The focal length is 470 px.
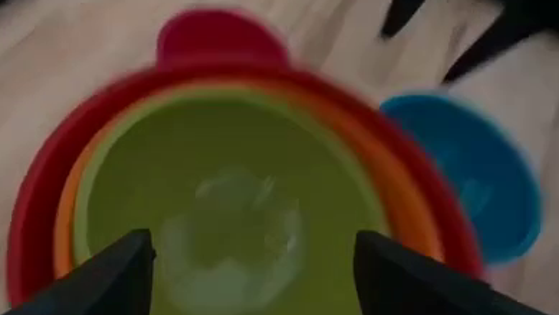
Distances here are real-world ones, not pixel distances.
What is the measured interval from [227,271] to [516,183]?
26.9 centimetres

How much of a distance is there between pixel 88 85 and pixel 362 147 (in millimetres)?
240

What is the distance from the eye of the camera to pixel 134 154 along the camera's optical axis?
28.8 centimetres

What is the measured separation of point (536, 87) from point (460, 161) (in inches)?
9.84

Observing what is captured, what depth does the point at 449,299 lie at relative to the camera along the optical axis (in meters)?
0.076

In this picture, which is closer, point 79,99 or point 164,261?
point 164,261

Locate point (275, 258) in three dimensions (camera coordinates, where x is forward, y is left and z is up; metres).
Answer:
(0.328, 0.004, -0.071)

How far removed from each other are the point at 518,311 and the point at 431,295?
0.012m

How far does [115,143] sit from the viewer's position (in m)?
0.269

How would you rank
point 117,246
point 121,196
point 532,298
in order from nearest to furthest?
point 117,246, point 121,196, point 532,298

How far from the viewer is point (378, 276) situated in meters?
0.097

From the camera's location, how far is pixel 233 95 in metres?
0.321

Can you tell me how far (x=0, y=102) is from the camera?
1.167 ft

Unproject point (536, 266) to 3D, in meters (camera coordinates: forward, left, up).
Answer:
(0.464, -0.239, -0.103)

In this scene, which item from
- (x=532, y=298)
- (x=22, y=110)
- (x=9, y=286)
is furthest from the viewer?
(x=532, y=298)

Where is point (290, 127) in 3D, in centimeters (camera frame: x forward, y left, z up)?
(33.2, -0.7, 2.1)

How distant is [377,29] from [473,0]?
20.5cm

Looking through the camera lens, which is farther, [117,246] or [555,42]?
[555,42]

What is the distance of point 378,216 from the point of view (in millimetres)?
317

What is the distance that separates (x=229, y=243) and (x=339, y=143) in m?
0.106

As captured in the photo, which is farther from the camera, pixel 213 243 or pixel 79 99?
pixel 79 99

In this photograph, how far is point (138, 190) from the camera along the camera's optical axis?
0.298 metres

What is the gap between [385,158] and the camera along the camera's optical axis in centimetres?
33.2
